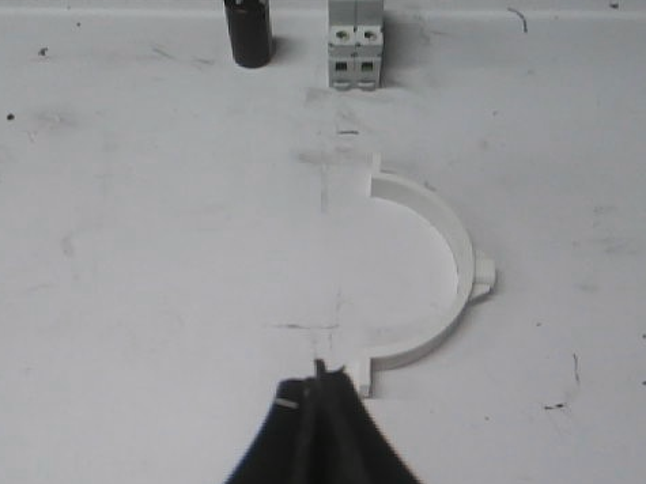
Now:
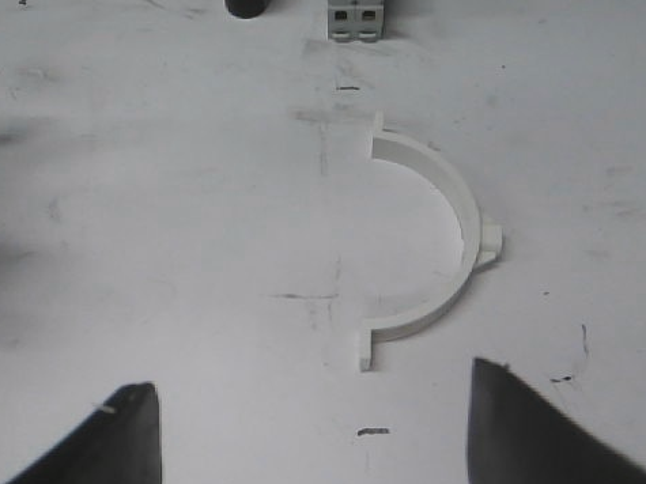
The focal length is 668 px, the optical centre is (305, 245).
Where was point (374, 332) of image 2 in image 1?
[373, 360]
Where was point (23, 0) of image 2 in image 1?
[42, 51]
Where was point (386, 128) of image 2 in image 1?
[384, 169]
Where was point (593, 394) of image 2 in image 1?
[586, 422]
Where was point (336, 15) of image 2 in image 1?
[337, 66]
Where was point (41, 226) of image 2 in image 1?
[54, 260]
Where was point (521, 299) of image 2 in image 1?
[515, 330]
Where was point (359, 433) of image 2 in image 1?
hidden
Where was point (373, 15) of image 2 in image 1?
[371, 66]
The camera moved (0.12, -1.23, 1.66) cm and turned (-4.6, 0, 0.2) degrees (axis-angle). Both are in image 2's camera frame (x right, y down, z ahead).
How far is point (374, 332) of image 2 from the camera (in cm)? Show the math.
Match in image 1: (373, 360)
Lens distortion: small
With the camera's turn undone = (373, 360) rotated by (4.6, 0, -0.2) degrees = (373, 305)
Disparity in y = 305 - 332 = -27 px
Pixels from centre = 305 - 245 = 60 px
Depth = (focal length * move down - pixels from centre * move ahead) / disparity = (668 * (-1.23) - 60 * 1.66) / (-27) = (-821.64 - 99.6) / (-27) = -921.24 / (-27) = 34.1 cm
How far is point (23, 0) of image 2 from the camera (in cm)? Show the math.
Match in image 1: (42, 51)
Lens distortion: small
With the camera's turn undone = (42, 51) rotated by (4.6, 0, -0.2) degrees = (34, -8)
Disparity in x = 34 - 23 = 11 px
Pixels from centre = 34 - 305 = -271 px
Depth = (focal length * move right - pixels from centre * move ahead) / disparity = (668 * 0.12 - (-271) * 1.66) / 11 = (80.16 - (-449.86)) / 11 = 530.02 / 11 = 48.2 cm
